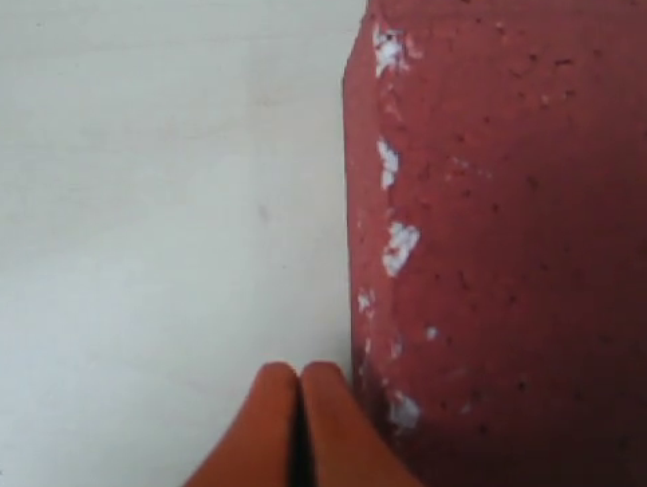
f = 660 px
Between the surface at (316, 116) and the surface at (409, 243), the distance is 0.061m.
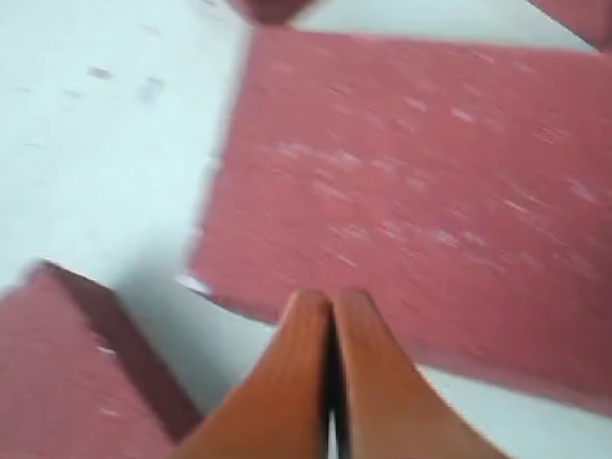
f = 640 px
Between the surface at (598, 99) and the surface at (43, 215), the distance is 0.264m.
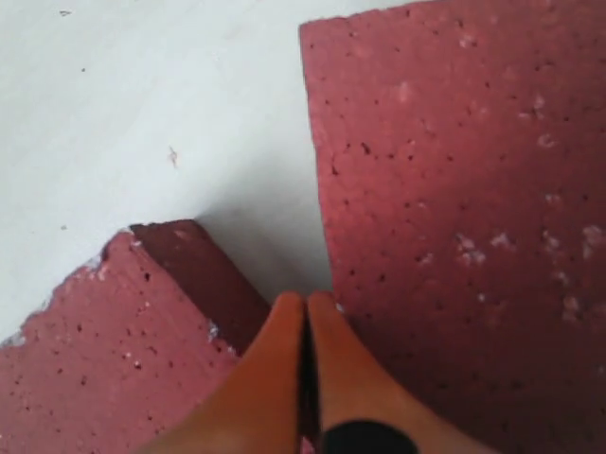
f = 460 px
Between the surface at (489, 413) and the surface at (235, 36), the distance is 0.144m.
